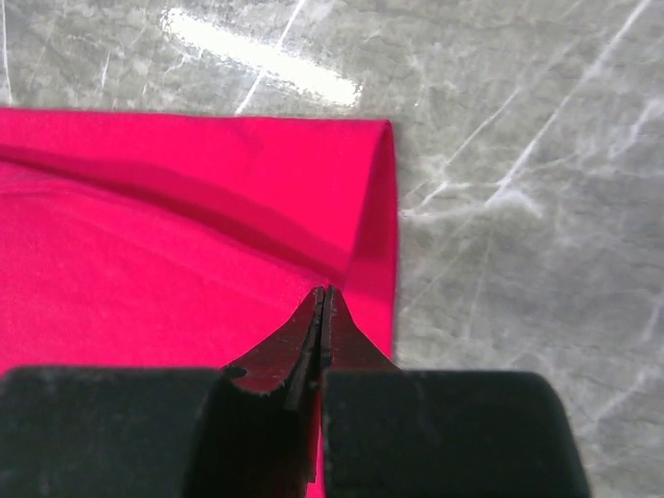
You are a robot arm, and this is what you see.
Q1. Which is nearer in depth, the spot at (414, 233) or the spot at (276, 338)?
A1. The spot at (276, 338)

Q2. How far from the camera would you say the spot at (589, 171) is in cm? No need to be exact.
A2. About 17 cm

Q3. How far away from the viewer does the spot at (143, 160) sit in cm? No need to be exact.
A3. About 21 cm

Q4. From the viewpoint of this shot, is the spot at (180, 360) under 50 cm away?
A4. Yes

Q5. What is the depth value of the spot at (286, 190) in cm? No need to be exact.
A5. About 20 cm

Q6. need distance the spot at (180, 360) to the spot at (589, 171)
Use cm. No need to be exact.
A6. About 24 cm

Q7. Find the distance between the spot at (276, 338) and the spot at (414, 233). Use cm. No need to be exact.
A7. About 11 cm

